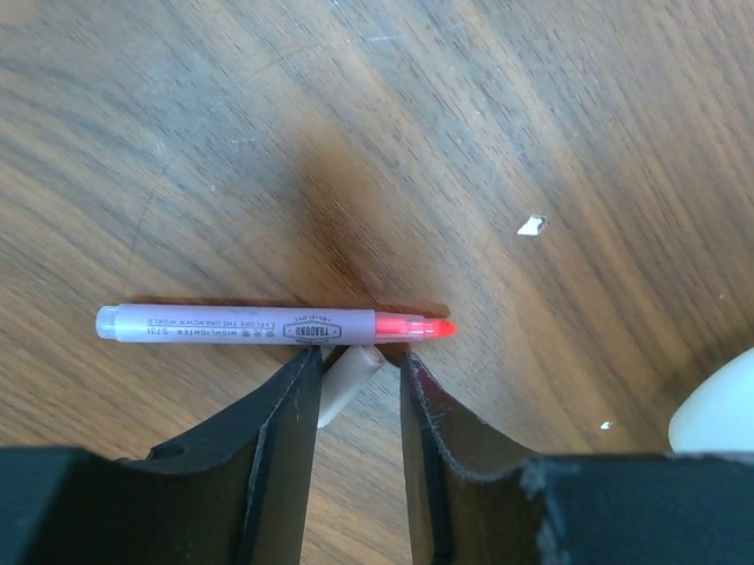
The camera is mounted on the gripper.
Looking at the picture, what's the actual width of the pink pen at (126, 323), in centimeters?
1.1

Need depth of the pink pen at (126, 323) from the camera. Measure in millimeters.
131

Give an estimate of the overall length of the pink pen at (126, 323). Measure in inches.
4.1

